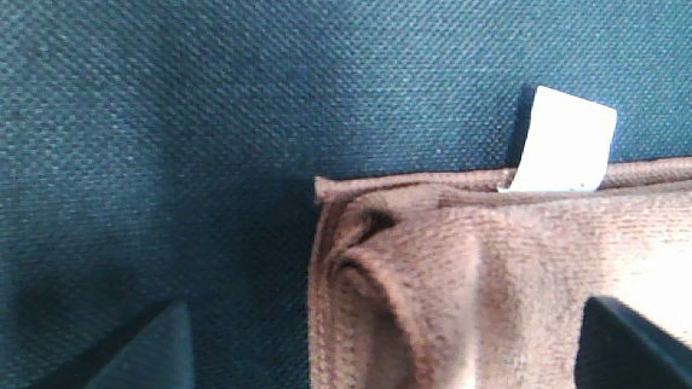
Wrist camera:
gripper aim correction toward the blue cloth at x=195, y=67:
Left by 4.3 cm / up by 4.9 cm
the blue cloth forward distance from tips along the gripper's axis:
3.8 cm
